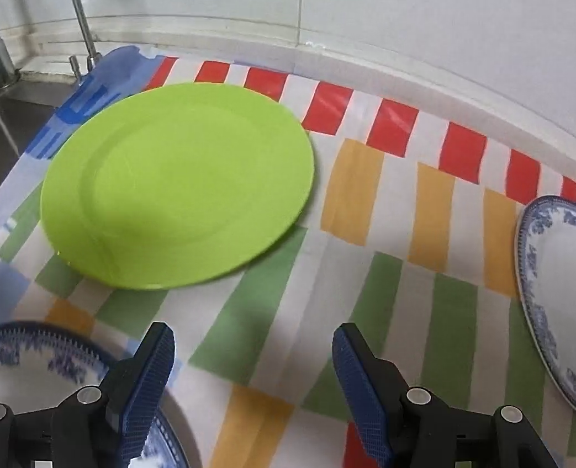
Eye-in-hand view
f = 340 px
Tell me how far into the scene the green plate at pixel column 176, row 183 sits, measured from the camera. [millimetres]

250 millimetres

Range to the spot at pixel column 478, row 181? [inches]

11.2 inches

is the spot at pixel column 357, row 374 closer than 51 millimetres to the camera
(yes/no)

no

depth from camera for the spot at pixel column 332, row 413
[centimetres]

16.9 centimetres

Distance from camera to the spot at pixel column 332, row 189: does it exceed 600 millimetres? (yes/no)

no

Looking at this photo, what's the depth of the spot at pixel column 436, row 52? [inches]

11.0 inches

